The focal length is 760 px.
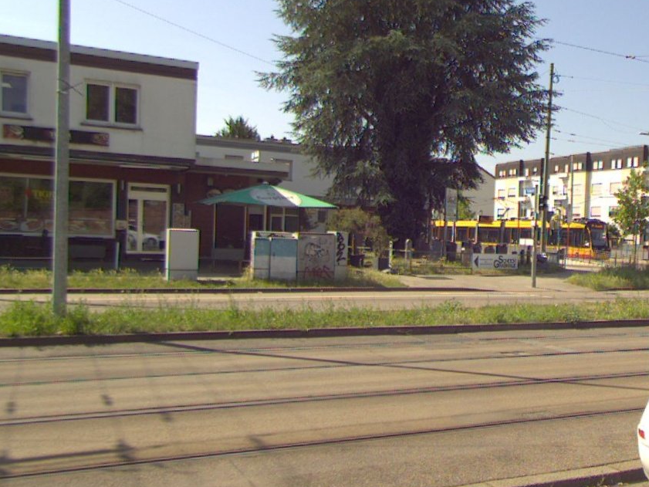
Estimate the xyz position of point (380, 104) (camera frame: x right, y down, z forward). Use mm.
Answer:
(2795, -6499, 37356)

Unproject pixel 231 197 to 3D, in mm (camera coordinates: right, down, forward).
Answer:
(-3340, -1641, 29849)

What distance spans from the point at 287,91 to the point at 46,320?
30405 millimetres

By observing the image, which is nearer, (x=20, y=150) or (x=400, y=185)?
(x=20, y=150)

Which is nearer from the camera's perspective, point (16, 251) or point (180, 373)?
point (180, 373)

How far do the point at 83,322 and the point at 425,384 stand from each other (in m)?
4.94

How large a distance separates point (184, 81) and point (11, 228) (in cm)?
755

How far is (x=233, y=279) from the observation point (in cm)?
2200

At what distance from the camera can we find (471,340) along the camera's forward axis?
34.6 feet

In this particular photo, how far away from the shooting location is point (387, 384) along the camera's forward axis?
7606 millimetres

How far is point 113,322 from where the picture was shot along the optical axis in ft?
34.4

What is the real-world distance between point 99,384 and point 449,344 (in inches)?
183

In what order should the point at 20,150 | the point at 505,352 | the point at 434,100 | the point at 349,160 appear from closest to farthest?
the point at 505,352 < the point at 20,150 < the point at 349,160 < the point at 434,100

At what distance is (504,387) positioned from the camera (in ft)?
24.4

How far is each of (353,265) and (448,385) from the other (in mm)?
21160

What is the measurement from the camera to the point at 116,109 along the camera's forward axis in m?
31.3

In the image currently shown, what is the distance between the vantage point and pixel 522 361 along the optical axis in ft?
29.0

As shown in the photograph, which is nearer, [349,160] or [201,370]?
[201,370]

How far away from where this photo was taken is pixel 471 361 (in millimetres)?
8806

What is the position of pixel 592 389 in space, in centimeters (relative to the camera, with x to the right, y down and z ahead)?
(272, 143, 738)

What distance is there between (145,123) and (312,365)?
2045cm

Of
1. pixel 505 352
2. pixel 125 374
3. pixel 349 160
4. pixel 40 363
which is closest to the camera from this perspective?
pixel 125 374

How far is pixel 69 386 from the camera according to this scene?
7398 mm
